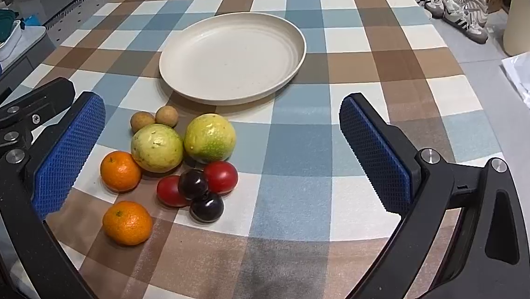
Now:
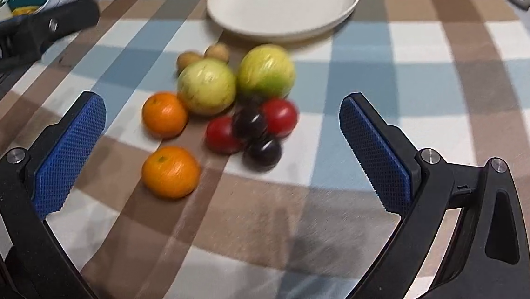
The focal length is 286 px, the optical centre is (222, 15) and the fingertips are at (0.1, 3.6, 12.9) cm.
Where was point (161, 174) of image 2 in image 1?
[119, 225]
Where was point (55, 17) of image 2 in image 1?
[37, 112]
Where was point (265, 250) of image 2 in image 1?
[212, 289]
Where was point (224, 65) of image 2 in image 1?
[172, 130]
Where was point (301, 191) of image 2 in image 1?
[241, 240]
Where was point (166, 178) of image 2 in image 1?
[123, 228]
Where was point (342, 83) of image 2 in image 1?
[280, 145]
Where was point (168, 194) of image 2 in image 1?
[126, 242]
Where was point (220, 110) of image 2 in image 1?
[169, 169]
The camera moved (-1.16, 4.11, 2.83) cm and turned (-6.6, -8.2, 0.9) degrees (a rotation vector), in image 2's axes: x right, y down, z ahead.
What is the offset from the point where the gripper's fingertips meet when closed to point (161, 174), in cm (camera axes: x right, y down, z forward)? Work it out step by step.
In image 1: (119, 225)
Lens distortion: too large to triangulate
Estimated depth ~ 19.6 cm
Right of the camera ~ -4.8 cm
Down from the camera ~ 12.4 cm
Offset = (right, down, depth) - fingertips = (-4.8, 12.4, 19.6) - (0.1, 3.6, 12.9) = (-4.9, 8.8, 6.7) cm
If I closed now, would that point be between the fingertips? no
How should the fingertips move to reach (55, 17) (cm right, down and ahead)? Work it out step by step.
In image 1: (37, 112)
Lens distortion: too large to triangulate
Estimated depth ~ 12.3 cm
Right of the camera ~ -8.2 cm
Down from the camera ~ 0.1 cm
Offset = (right, down, depth) - fingertips = (-8.2, 0.1, 12.3) - (0.1, 3.6, 12.9) = (-8.3, -3.5, -0.6) cm
If I closed now, would that point be between the fingertips? no
